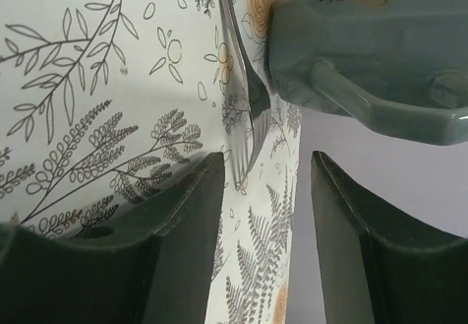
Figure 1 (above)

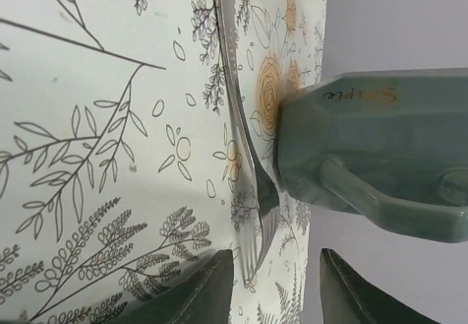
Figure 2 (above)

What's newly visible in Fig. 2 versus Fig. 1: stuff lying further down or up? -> Up.
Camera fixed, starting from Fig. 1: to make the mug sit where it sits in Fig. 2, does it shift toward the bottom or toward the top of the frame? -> Toward the bottom.
